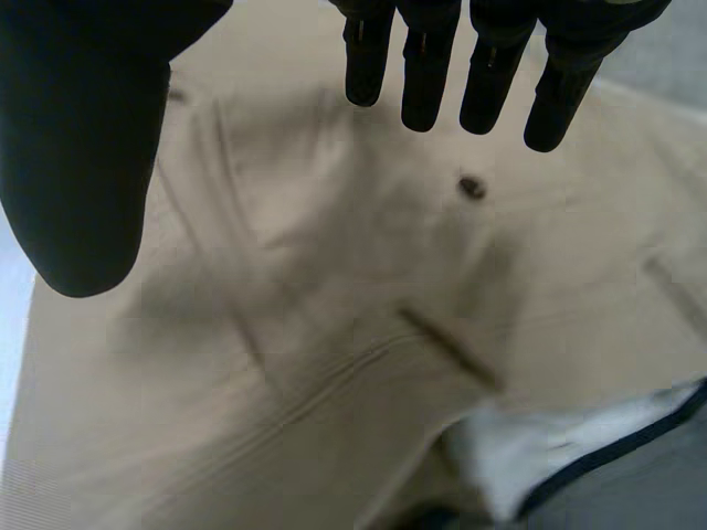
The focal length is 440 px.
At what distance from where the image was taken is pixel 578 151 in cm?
43.7

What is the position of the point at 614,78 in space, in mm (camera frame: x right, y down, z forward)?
(350, -241, 569)

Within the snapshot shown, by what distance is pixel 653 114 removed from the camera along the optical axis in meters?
0.524

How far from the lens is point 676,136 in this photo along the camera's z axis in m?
0.490

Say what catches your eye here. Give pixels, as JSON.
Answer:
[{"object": "tan fabric", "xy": [331, 331]}, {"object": "small dark button", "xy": [473, 187]}]

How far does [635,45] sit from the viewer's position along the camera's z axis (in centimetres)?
54.1

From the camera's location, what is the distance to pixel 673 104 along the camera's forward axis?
1.806 ft

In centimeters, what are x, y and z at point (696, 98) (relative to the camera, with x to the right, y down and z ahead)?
(43.3, -20.3, 53.8)

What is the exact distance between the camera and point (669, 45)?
0.524 meters

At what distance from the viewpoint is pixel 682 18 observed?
1.661ft

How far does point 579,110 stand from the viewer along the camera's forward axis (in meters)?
0.498
